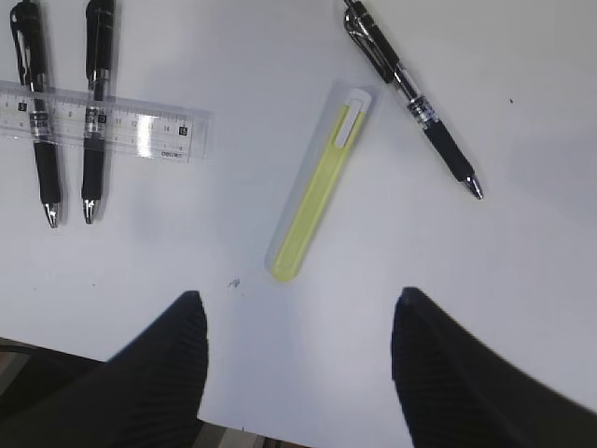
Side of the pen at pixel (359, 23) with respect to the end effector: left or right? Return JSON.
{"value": "right"}
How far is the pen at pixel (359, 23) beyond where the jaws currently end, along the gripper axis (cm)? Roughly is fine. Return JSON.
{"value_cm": 19}
